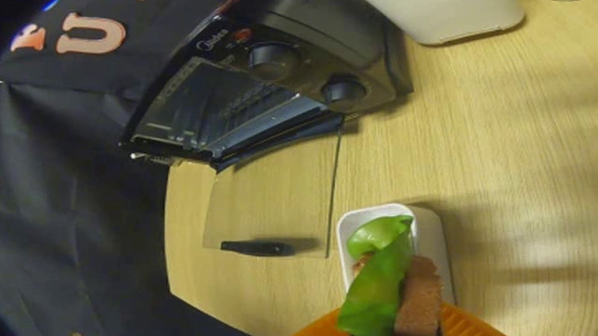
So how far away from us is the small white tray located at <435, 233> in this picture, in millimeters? 208 millimeters
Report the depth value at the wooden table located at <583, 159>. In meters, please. 0.153 meters
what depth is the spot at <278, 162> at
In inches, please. 15.9 inches
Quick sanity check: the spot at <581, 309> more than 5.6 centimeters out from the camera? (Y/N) Y
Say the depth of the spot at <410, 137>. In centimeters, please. 26.8 centimeters
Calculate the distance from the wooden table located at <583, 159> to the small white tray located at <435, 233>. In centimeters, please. 13.9 centimeters
